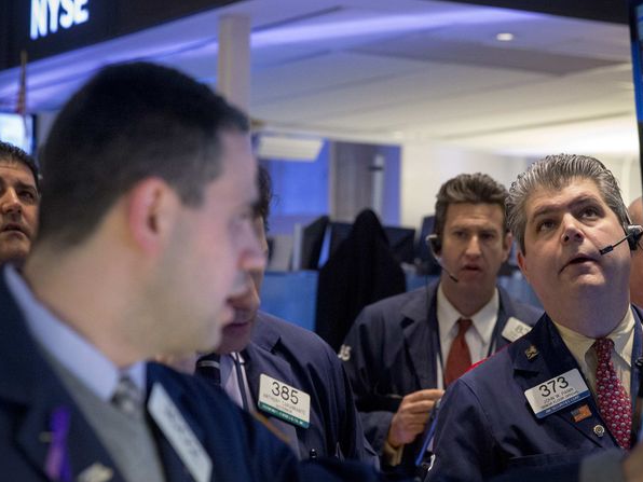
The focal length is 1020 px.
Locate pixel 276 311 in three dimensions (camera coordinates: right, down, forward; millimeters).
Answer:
(-259, 406, 5917)

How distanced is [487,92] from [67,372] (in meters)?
7.80

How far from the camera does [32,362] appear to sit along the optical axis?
1269 mm

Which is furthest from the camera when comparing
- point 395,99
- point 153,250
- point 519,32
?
point 395,99

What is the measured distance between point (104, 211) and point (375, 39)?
18.0 ft

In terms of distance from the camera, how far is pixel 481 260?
155 inches

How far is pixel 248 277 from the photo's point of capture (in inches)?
84.3

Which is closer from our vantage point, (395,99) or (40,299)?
(40,299)

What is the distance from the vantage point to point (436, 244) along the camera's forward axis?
416 centimetres

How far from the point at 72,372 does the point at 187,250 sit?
21 centimetres

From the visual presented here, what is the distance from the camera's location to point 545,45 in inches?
265

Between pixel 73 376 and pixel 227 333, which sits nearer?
pixel 73 376

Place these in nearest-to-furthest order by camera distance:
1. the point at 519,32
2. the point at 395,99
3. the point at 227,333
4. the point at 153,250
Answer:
the point at 153,250
the point at 227,333
the point at 519,32
the point at 395,99

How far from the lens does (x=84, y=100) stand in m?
1.36

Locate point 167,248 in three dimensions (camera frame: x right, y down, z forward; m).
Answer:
(-0.20, 0.01, 1.30)

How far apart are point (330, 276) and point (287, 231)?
809cm

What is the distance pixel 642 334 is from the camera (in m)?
2.29

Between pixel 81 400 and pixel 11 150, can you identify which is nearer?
pixel 81 400

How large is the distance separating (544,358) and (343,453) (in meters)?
0.64

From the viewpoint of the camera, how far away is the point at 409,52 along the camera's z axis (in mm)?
7120

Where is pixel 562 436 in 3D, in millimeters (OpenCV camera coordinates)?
(507, 411, 2127)

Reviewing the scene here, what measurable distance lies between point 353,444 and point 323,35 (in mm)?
4143

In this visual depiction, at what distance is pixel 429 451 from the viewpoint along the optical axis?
2410 millimetres
